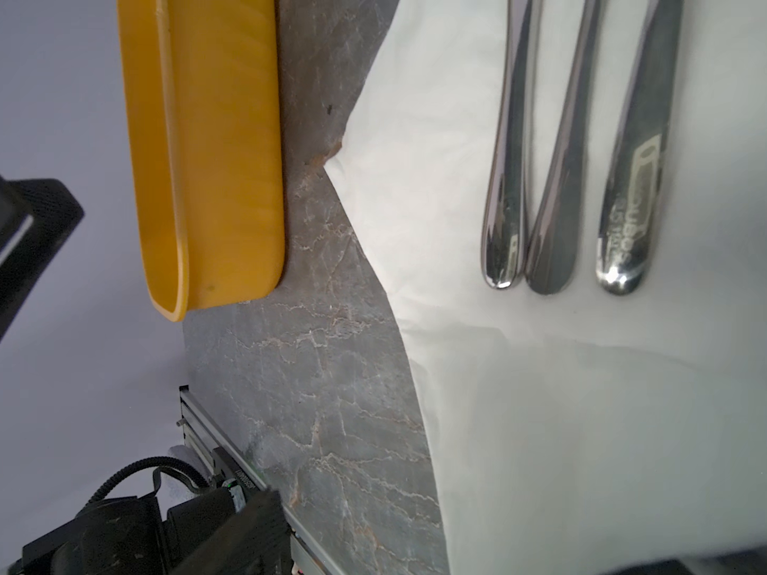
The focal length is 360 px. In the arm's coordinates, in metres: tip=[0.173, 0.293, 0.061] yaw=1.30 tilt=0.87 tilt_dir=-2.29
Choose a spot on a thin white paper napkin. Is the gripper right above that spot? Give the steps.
Thin white paper napkin: pixel (710, 413)
Where the gripper would land: (521, 445)
Gap right in the picture ≈ 0.051 m
Gap up in the picture ≈ 0.027 m
Picture right, in the arm's axes = (cos(yaw), sin(yaw)) = (cos(1.30), sin(1.30)) = (0.267, 0.964)
Picture up, in the arm's axes = (-sin(yaw), cos(yaw)) = (-0.964, 0.267)
Move = gap right * picture right + gap up * picture up = 0.051 * (0.267, 0.964) + 0.027 * (-0.964, 0.267) = (-0.012, 0.056) m
Target = tip + move = (0.173, 0.293) + (-0.012, 0.056) = (0.161, 0.349) m
Length of the move = sqrt((-0.012)^2 + 0.056^2) = 0.057 m
Lined up (within 0.02 m)? 0.057 >= 0.02, so no
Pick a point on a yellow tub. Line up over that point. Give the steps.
Yellow tub: pixel (199, 49)
Where the gripper would land: (521, 445)
Gap right in the picture ≈ -0.162 m
Gap up in the picture ≈ 0.161 m
Picture right, in the arm's axes = (cos(yaw), sin(yaw)) = (cos(1.30), sin(1.30)) = (0.267, 0.964)
Picture up, in the arm's axes = (-sin(yaw), cos(yaw)) = (-0.964, 0.267)
Move = gap right * picture right + gap up * picture up = -0.162 * (0.267, 0.964) + 0.161 * (-0.964, 0.267) = (-0.198, -0.113) m
Target = tip + move = (0.173, 0.293) + (-0.198, -0.113) = (-0.025, 0.180) m
Length of the move = sqrt((-0.198)^2 + (-0.113)^2) = 0.228 m
Already lined up (within 0.02 m)? 0.228 >= 0.02, so no
